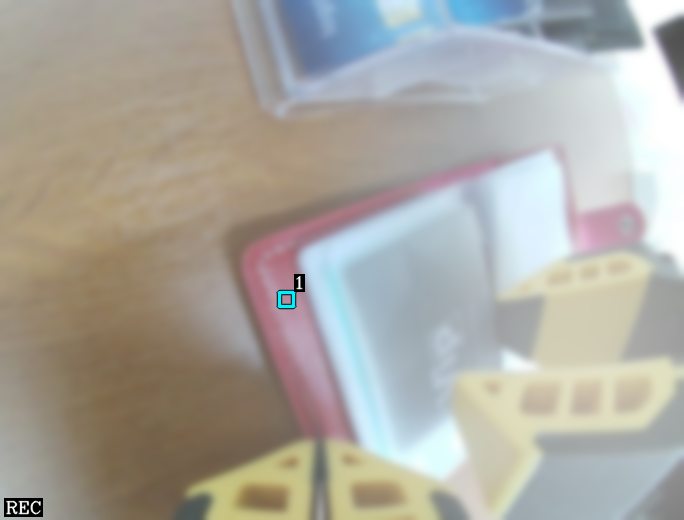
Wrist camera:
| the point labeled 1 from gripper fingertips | 4.5 cm |
